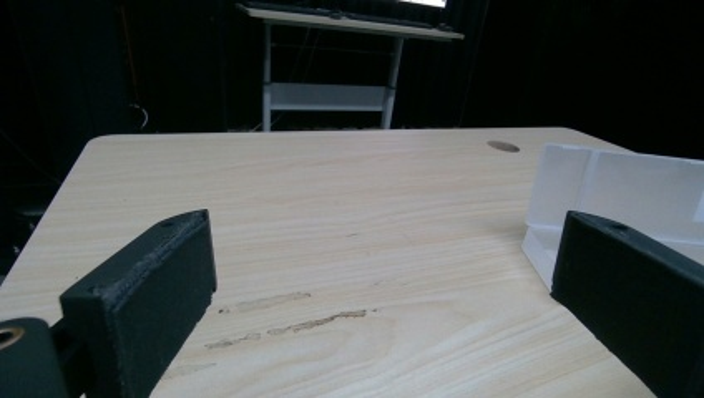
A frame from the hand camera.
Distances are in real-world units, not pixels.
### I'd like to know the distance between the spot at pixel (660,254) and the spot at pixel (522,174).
42.4 centimeters

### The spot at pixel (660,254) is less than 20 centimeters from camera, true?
yes

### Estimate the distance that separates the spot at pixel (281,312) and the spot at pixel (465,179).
29.0 centimeters

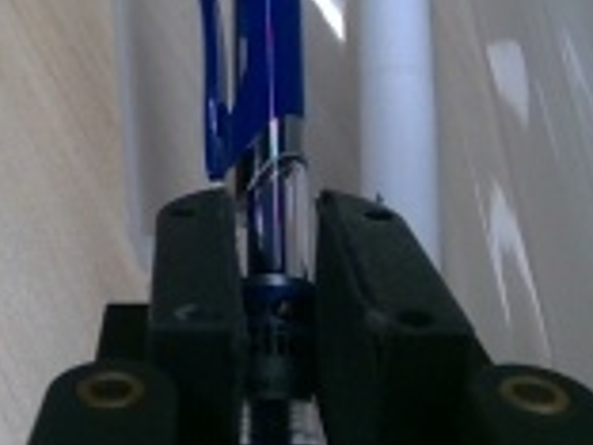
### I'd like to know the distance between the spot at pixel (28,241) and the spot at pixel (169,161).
2.8 centimeters

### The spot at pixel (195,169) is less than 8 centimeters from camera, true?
no

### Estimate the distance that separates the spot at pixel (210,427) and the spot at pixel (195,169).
7.8 centimeters

